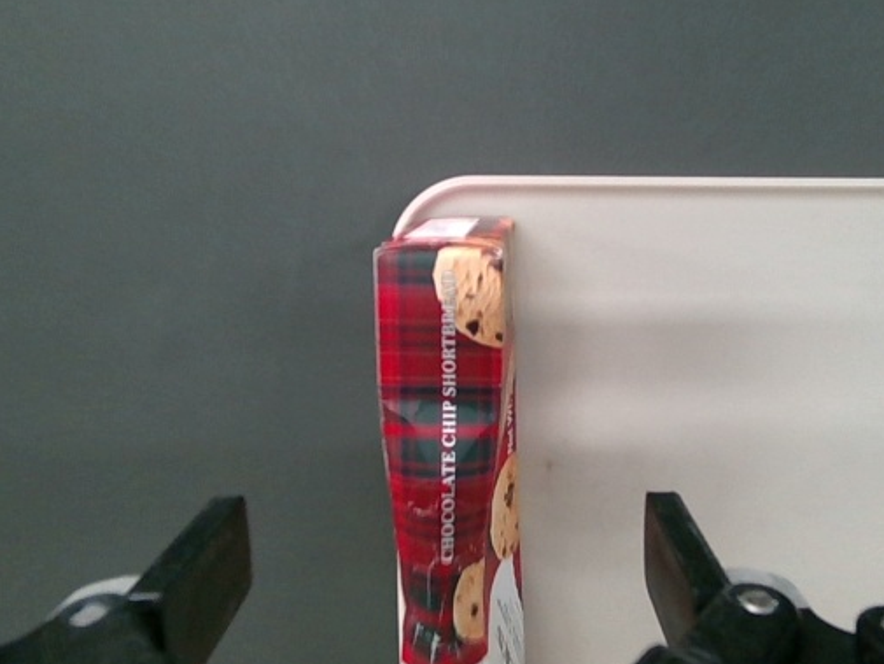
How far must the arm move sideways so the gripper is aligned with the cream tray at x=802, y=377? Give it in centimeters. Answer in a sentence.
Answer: The sideways correction needed to align the end effector with the cream tray at x=802, y=377 is 14.0 cm to the right.
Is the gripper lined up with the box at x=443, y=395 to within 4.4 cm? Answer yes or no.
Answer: Yes
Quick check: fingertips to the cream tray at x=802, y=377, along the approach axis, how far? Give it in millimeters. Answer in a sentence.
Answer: The gripper's remaining advance to be level with the cream tray at x=802, y=377 is 114 mm.
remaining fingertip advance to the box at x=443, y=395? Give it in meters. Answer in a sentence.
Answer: The along-axis distance from the fingertips to the box at x=443, y=395 works out to 0.019 m.
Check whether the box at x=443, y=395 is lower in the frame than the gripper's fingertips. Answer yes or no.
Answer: No.
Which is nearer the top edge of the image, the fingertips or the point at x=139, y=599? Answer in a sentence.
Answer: The fingertips are nearer the top of the image than the point at x=139, y=599.
